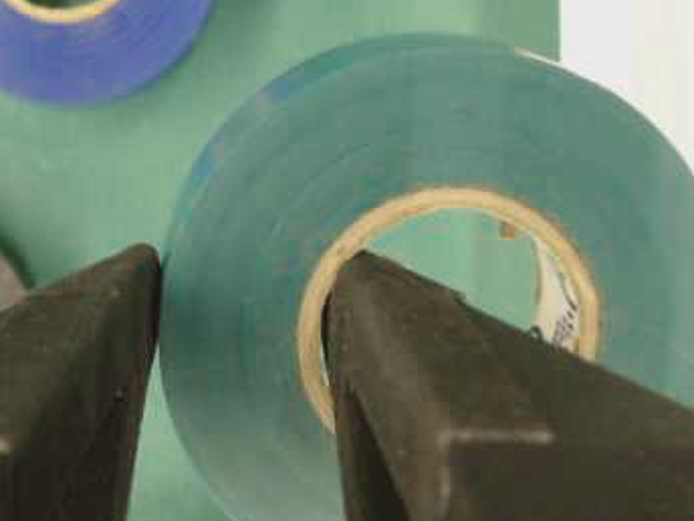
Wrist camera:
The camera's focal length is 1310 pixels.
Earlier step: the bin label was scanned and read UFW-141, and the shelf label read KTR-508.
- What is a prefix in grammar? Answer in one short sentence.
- A prefix is a group of letters added to the start of a word to change its meaning.
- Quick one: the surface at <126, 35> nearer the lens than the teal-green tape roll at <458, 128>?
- No.
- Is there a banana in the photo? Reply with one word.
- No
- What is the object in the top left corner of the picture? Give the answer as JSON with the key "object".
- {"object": "blue roll of tape"}
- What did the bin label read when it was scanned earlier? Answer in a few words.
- It read UFW-141.
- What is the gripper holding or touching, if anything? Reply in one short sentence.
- The gripper has one side of a teal-green roll of tape between its two fingers.
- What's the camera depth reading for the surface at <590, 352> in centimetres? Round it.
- The surface at <590, 352> has a depth from the camera of 15 centimeters.
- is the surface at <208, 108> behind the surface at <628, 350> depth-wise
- Yes.
